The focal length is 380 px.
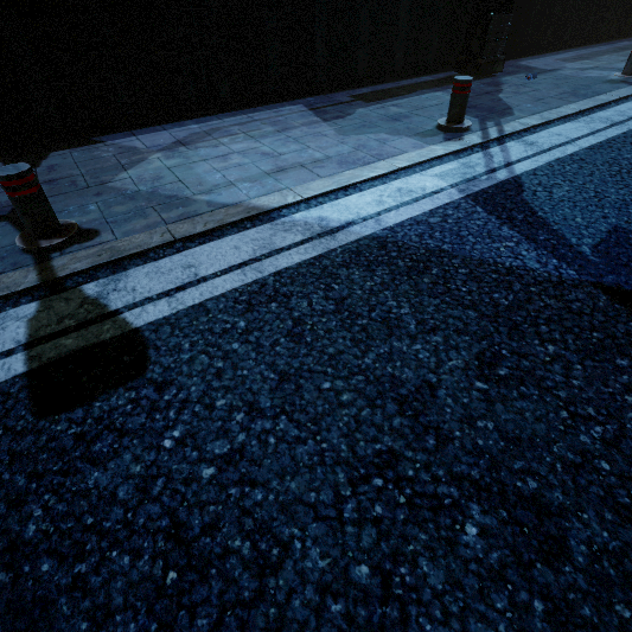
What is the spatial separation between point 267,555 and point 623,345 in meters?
2.20

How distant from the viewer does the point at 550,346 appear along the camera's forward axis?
7.20ft

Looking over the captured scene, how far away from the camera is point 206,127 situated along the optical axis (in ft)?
17.4

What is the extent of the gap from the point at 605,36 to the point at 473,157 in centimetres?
1072

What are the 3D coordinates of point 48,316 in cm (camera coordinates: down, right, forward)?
(-1, -173, 247)

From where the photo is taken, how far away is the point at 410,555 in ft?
4.81

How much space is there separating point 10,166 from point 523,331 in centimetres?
375

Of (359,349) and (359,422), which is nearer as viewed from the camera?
(359,422)

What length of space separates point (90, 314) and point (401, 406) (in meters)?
2.02

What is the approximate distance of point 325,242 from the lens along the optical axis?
304 cm

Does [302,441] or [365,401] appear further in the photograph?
[365,401]

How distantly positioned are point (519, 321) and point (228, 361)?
1781 millimetres

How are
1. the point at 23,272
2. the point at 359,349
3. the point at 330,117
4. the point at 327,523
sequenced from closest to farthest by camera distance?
the point at 327,523 → the point at 359,349 → the point at 23,272 → the point at 330,117

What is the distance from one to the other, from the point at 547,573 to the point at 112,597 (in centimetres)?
155

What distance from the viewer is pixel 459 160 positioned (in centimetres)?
433

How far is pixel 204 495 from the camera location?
64.6 inches

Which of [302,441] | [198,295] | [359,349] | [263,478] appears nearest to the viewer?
[263,478]

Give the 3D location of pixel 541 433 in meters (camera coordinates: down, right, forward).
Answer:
(0.55, 1.06, 1.81)

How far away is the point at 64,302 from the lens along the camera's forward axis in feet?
8.43

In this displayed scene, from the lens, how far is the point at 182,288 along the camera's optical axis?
265 centimetres

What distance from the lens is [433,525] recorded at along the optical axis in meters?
1.54

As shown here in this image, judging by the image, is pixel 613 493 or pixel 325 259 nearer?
pixel 613 493

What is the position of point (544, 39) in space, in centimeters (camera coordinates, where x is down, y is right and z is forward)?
(-688, 569, 905)
